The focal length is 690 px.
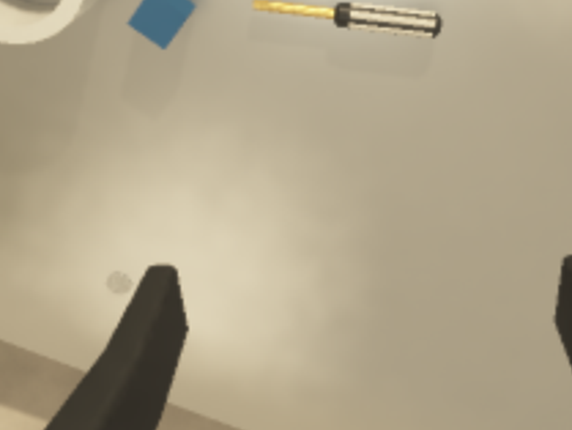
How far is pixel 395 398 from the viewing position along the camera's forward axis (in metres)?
0.608

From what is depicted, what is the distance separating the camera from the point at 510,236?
1.676 ft

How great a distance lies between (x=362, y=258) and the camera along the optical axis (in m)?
0.533

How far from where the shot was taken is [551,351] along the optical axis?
567 mm

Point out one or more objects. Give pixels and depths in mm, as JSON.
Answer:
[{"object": "screwdriver", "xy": [365, 17], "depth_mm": 415}]

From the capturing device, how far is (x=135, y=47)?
45.7 cm
